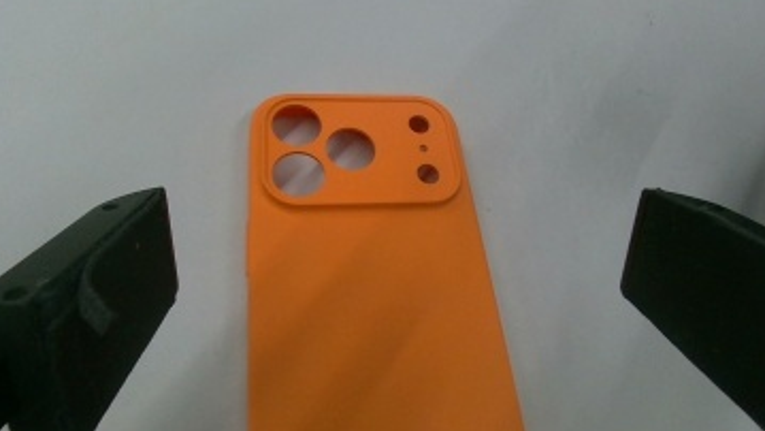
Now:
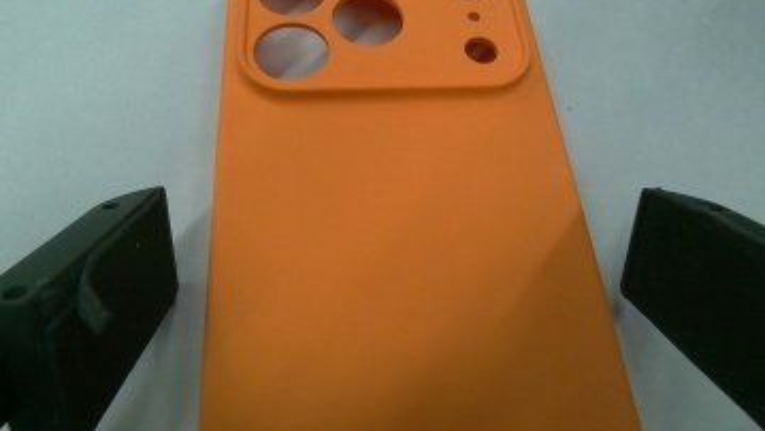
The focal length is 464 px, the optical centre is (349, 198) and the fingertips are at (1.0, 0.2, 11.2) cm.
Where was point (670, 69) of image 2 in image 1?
[556, 179]
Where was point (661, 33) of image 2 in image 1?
[551, 152]
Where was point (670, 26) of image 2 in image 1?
[557, 147]
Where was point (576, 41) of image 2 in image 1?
[494, 158]
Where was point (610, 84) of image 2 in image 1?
[516, 191]
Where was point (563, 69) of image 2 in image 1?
[485, 179]
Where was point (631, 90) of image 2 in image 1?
[530, 195]
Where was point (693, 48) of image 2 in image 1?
[572, 163]
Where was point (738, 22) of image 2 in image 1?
[601, 144]
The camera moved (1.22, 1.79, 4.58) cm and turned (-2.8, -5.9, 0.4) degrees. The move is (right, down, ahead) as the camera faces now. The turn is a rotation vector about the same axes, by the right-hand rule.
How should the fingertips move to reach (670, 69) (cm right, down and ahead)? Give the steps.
Same point in image 1: (556, 179)
Lens distortion: small
Corrected for the turn = (556, 179) rotated by (2.8, 5.9, -0.4) degrees = (617, 153)
Disparity in y = 153 − 69 = 84 px
Pixels from centre = 153 − 198 = -45 px
Depth = (focal length × move down − pixels from centre × move ahead) ÷ disparity = (464 × 1.79 − (-45) × 4.58) ÷ 84 = (830.56 − (-206.1)) ÷ 84 = 1036.66 ÷ 84 = 12.3 cm
Right of the camera = (x − centre x) × depth ÷ focal length = (670 − 349) × 12.3 ÷ 464 = 8.5 cm
Down from the camera = (y − centre y) × depth ÷ focal length = (69 − 198) × 12.3 ÷ 464 = -3.4 cm
Offset = (right, down, depth) − fingertips = (8.5, -3.4, 12.3) − (1.0, 0.2, 11.2) = (7.5, -3.6, 1.1) cm
Between the fingers? no
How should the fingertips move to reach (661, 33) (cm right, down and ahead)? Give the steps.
Same point in image 1: (551, 152)
Lens distortion: small
Corrected for the turn = (551, 152) rotated by (2.8, 5.9, -0.4) degrees = (612, 124)
Disparity in y = 124 − 33 = 91 px
Pixels from centre = 124 − 198 = -74 px
Depth = (focal length × move down − pixels from centre × move ahead) ÷ disparity = (464 × 1.79 − (-74) × 4.58) ÷ 91 = (830.56 − (-338.92)) ÷ 91 = 1169.48 ÷ 91 = 12.9 cm
Right of the camera ≈ 8.8 cm
Down from the camera ≈ -4.7 cm
Offset = (right, down, depth) − fingertips = (8.8, -4.7, 12.9) − (1.0, 0.2, 11.2) = (7.8, -4.9, 1.7) cm
Between the fingers? no
